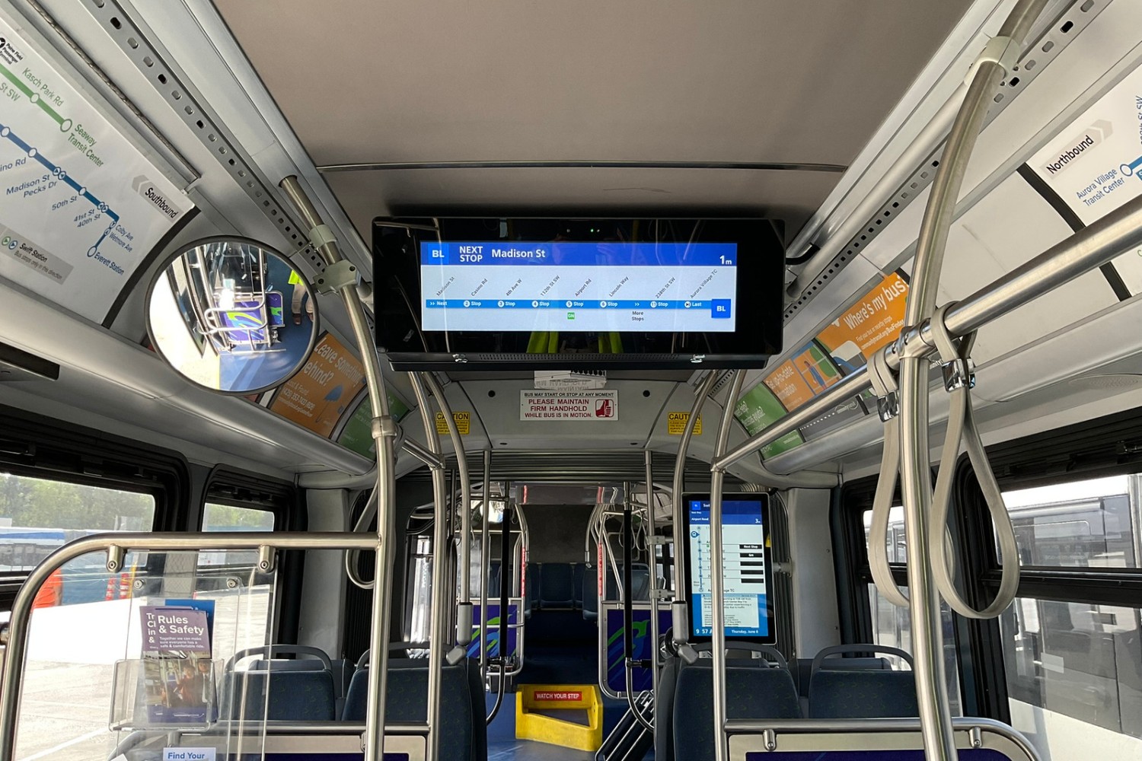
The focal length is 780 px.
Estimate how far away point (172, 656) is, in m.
1.740
